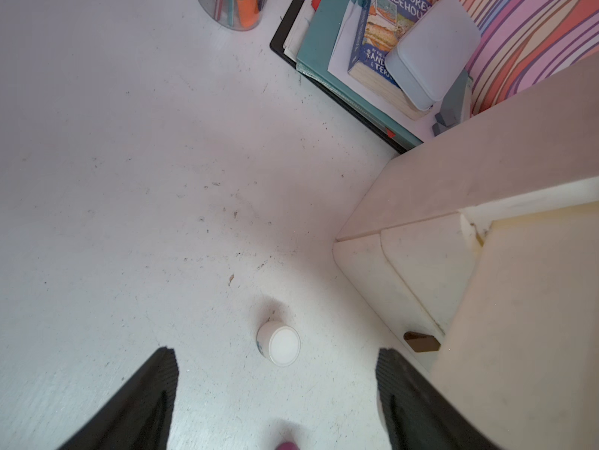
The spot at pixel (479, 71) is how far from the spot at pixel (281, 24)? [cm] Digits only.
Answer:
40
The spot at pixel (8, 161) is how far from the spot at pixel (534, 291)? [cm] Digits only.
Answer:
36
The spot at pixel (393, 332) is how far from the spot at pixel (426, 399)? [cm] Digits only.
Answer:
29
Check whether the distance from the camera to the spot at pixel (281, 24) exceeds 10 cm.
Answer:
Yep.
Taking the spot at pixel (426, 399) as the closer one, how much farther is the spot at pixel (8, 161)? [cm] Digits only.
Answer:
11
